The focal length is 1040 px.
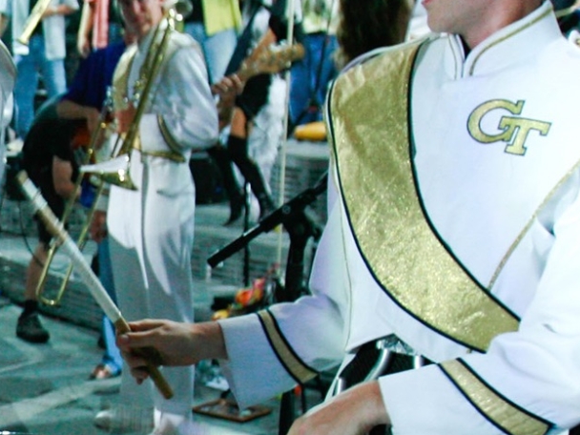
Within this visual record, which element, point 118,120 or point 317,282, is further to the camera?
point 118,120

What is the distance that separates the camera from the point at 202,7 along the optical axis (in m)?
6.94

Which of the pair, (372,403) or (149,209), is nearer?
(372,403)

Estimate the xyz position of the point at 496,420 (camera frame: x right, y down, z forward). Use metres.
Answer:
(0.23, 0.23, 1.22)

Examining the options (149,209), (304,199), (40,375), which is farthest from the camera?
(40,375)

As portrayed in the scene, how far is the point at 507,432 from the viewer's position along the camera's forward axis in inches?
48.3

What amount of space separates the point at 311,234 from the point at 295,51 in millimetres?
2027

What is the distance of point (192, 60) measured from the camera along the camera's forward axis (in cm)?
466

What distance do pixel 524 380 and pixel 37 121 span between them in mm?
5534

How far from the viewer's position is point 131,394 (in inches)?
177

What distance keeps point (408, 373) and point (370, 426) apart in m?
0.08

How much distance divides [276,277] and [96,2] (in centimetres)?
358

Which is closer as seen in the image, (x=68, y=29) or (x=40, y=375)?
(x=40, y=375)

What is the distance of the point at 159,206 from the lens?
4.58 metres

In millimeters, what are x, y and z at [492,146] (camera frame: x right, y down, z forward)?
(249, -89, 1334)

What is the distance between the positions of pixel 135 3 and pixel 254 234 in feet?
7.01

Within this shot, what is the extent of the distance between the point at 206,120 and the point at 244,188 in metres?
1.76

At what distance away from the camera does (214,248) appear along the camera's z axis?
6.21 meters

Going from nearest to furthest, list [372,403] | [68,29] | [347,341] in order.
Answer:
1. [372,403]
2. [347,341]
3. [68,29]

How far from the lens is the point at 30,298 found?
21.0 feet

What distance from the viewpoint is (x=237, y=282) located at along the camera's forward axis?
20.9 ft

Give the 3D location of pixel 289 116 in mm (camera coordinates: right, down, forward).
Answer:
(-7, -647, 6726)

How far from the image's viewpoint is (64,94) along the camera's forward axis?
5.89 metres
